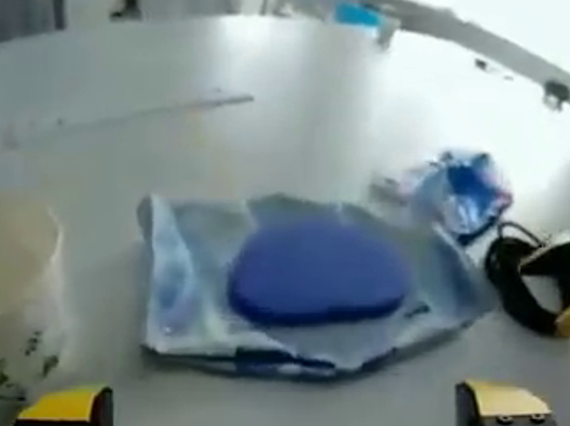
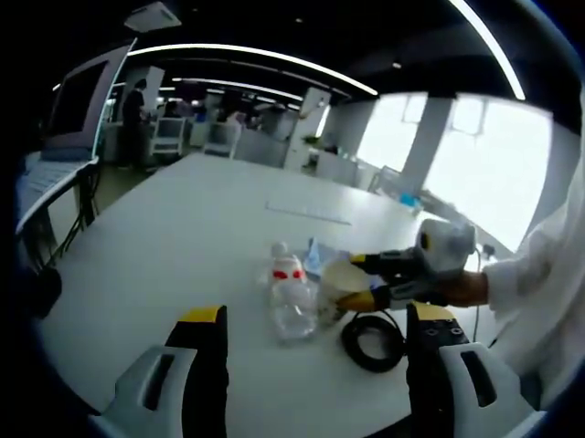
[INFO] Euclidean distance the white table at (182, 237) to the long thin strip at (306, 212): 39.8 cm
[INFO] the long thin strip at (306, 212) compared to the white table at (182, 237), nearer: The white table
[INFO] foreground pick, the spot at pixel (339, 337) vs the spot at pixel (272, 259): The spot at pixel (339, 337)
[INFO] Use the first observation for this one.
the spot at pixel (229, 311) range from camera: 19.1 cm
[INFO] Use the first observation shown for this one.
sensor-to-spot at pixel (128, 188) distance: 27.1 cm
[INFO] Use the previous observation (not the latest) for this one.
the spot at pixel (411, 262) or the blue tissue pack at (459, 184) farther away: The blue tissue pack at (459, 184)
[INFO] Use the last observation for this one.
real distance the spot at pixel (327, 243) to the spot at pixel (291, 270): 23.8 cm
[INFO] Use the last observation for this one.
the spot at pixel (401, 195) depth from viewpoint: 191.9 cm
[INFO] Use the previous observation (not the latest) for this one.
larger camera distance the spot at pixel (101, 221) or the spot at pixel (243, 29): The spot at pixel (243, 29)
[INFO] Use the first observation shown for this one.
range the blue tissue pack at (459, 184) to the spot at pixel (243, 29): 69.3 cm
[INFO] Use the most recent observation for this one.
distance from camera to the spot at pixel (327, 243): 49.6 cm
